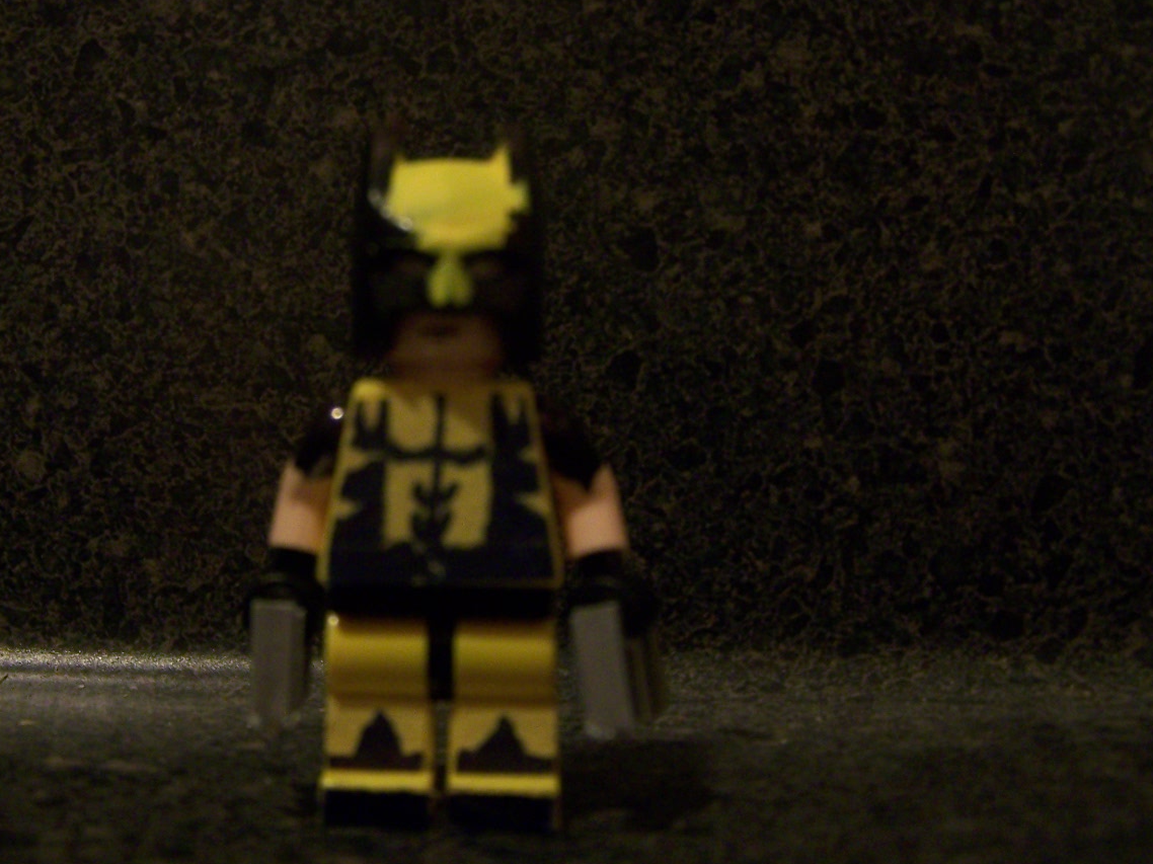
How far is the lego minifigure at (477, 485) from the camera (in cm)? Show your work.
Opposite edges: (505, 143), (482, 822)
True size ≈ 4.6 cm
Size in the image = √((505 − 482)² + (822 − 143)²) = 679 px
Focal length ≈ 1780 px
Distance = focal length × true size ÷ size in the image = 1780 × 4.6 ÷ 679 = 12.1 cm
